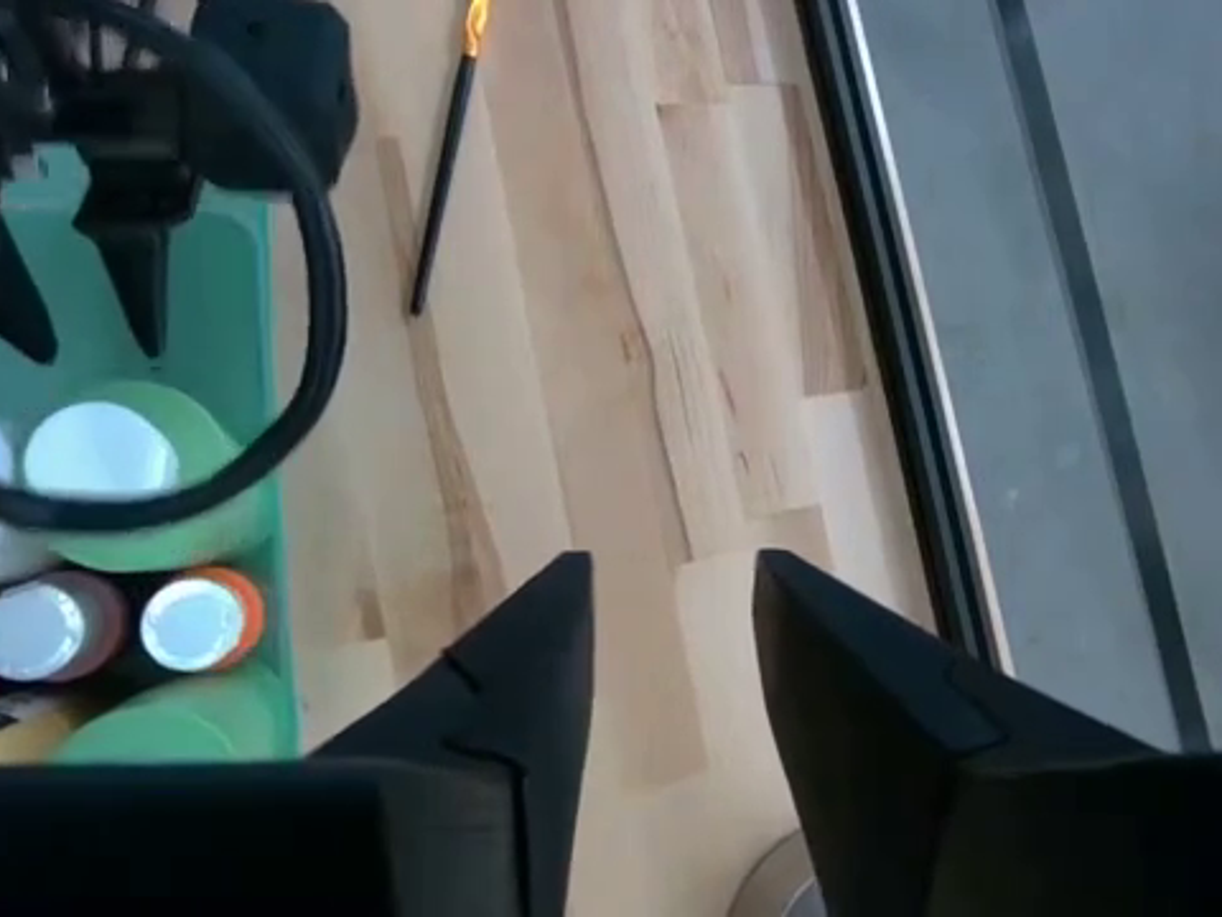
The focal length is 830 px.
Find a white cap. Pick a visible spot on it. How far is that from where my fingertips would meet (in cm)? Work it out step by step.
Where the fingertips would meet: pixel (695, 593), depth: about 10.9 cm
White cap: pixel (100, 454), depth: about 18.5 cm
Forward = object depth - fingertip depth = 18.5 - 10.9 = 7.6 cm
Right of the fingertips: about -12.6 cm
Down from the fingertips: about -1.8 cm
Total distance = sqrt(forward^2 + right^2 + down^2) = sqrt(7.6^2 + (-12.6)^2 + (-1.8)^2) = 14.8 cm
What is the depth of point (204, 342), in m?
0.348
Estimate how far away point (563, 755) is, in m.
0.075
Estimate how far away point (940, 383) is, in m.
0.438
